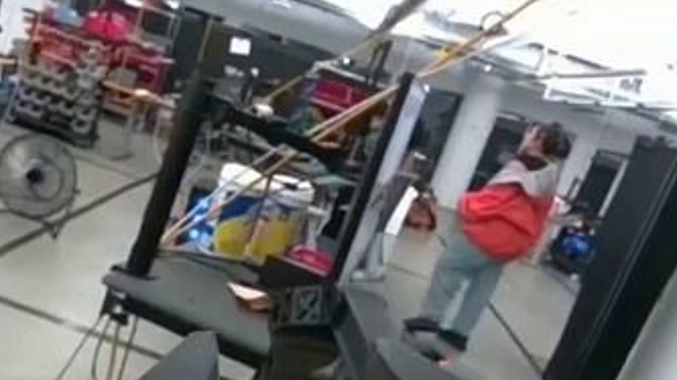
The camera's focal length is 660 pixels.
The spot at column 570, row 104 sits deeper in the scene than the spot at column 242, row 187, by 12.7 feet.
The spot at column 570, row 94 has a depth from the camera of 17.4 feet.
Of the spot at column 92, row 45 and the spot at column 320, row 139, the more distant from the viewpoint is the spot at column 92, row 45.
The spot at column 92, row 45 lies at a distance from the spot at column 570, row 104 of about 12.3 feet.
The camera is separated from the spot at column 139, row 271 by 3.9 feet.
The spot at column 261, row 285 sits 4.4 feet from the camera.
